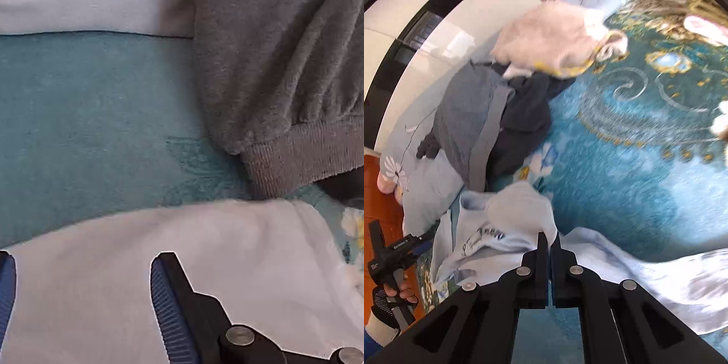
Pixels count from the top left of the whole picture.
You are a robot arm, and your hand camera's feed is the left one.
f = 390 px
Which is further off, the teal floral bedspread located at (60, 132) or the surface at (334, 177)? surface at (334, 177)
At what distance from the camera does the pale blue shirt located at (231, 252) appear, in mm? 218
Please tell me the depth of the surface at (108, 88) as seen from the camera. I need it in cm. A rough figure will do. 23
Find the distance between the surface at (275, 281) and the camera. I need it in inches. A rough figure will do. 9
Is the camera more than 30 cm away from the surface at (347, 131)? No.
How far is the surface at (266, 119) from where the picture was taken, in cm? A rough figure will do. 21
